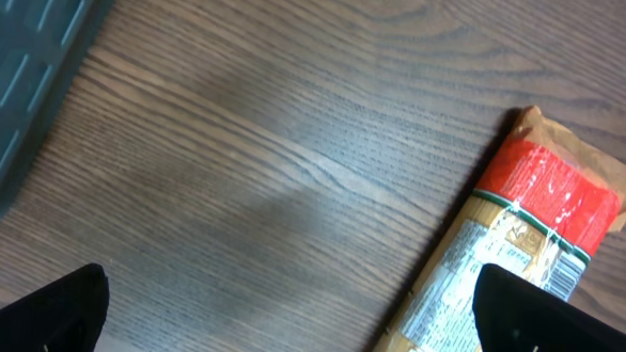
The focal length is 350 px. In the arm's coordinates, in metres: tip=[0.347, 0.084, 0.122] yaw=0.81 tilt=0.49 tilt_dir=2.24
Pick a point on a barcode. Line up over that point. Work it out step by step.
Barcode: pixel (569, 267)
Going straight down, the gripper lands at: (268, 217)
Gap right in the picture ~ 0.182 m
Gap up in the picture ~ -0.026 m
Picture right, in the arm's axes = (cos(yaw), sin(yaw)) = (cos(0.81), sin(0.81)) = (0.689, 0.724)
Picture up, in the arm's axes = (-sin(yaw), cos(yaw)) = (-0.724, 0.689)
Move = gap right * picture right + gap up * picture up = 0.182 * (0.689, 0.724) + (-0.026) * (-0.724, 0.689) = (0.144, 0.114) m
New position = tip + move = (0.347, 0.084) + (0.144, 0.114) = (0.491, 0.198) m
Length of the move = sqrt(0.144**2 + 0.114**2) = 0.184 m
Lined up before the move (within 0.02 m)? 0.184 >= 0.02, so no
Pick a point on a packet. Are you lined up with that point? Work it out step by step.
Packet: pixel (538, 213)
Going straight down, the gripper lands at: (268, 217)
Gap right in the picture ~ 0.159 m
Gap up in the picture ~ 0.007 m
Picture right, in the arm's axes = (cos(yaw), sin(yaw)) = (cos(0.81), sin(0.81)) = (0.689, 0.724)
Picture up, in the arm's axes = (-sin(yaw), cos(yaw)) = (-0.724, 0.689)
Move = gap right * picture right + gap up * picture up = 0.159 * (0.689, 0.724) + 0.007 * (-0.724, 0.689) = (0.104, 0.120) m
New position = tip + move = (0.347, 0.084) + (0.104, 0.120) = (0.451, 0.204) m
Length of the move = sqrt(0.104**2 + 0.120**2) = 0.159 m
Lined up (within 0.02 m)? 0.159 >= 0.02, so no
